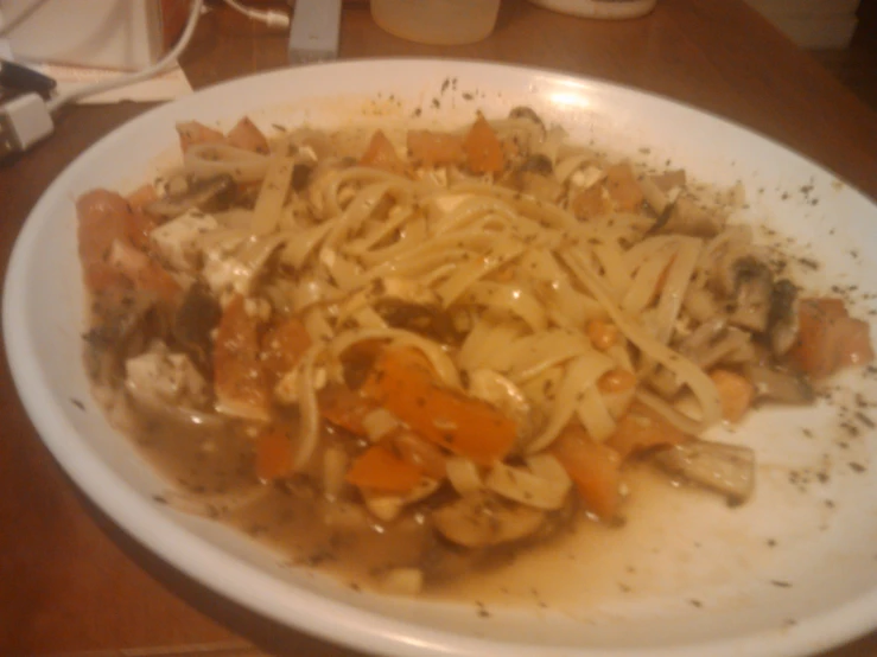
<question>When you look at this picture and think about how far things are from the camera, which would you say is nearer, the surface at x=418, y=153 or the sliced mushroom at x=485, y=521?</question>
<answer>the sliced mushroom at x=485, y=521</answer>
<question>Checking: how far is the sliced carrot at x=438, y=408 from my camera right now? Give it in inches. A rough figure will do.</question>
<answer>about 13 inches</answer>
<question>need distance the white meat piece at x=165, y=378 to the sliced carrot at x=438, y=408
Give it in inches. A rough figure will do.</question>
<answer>about 3 inches</answer>
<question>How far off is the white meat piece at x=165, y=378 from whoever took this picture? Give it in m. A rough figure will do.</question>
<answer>about 0.33 metres</answer>
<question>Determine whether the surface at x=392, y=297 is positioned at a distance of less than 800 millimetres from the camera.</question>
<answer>yep</answer>
